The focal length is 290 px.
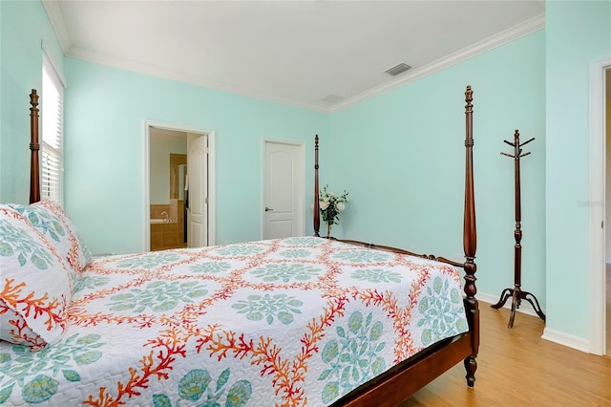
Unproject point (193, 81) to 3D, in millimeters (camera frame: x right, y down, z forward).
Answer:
(-1459, -1583, 3754)

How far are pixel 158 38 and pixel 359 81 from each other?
95.2 inches

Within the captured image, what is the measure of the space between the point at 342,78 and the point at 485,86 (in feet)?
5.45

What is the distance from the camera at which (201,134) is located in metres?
3.99

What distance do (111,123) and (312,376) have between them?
138 inches

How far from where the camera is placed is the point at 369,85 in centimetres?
401

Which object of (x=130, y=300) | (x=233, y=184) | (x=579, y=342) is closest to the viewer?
(x=130, y=300)

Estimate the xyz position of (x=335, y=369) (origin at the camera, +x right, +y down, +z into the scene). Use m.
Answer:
(0.12, 0.64, 1.11)

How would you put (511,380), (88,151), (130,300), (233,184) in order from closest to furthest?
(130,300) < (511,380) < (88,151) < (233,184)

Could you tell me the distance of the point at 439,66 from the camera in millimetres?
3312

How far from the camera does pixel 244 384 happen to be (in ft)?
2.95

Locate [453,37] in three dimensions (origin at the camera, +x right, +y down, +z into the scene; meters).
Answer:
(1.46, -1.63, 2.83)

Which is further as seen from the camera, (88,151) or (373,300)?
(88,151)

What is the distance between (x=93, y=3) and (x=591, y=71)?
3.80m

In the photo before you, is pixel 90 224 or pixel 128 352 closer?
pixel 128 352

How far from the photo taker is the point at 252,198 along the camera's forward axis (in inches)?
168

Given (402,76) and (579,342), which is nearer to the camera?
(579,342)

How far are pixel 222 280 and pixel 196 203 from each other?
10.5 feet

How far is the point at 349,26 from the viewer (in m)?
2.65

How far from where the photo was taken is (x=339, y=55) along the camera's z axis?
3.20 m

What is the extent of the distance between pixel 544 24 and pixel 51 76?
437 centimetres

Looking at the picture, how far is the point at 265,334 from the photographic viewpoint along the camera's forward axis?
949mm

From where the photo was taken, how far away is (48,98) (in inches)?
99.9
